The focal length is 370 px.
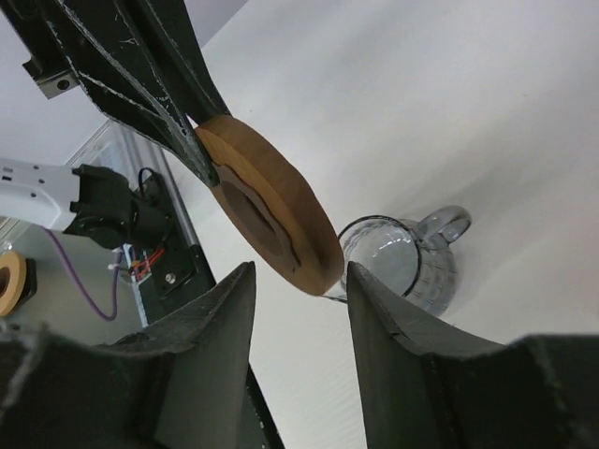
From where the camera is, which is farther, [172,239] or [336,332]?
[172,239]

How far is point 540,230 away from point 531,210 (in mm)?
20

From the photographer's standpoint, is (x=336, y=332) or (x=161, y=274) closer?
(x=336, y=332)

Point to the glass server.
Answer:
(405, 265)

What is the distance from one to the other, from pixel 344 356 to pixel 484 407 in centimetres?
35.7

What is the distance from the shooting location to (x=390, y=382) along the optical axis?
2.85 inches

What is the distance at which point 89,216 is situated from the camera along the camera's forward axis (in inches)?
16.78

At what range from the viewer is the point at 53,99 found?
2.119 ft

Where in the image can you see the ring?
(271, 208)

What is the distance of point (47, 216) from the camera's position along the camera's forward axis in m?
0.405

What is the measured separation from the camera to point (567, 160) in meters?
0.326

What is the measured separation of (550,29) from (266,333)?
0.441 m

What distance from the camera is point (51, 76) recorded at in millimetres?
178

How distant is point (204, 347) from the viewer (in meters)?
0.072

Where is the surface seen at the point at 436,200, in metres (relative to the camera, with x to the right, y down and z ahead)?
(0.136, -0.027, 0.374)

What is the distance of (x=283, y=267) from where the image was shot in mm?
189

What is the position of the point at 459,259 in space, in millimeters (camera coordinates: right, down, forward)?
(149, 31, 350)

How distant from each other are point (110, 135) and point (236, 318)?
72.5cm

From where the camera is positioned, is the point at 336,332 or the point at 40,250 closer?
the point at 336,332
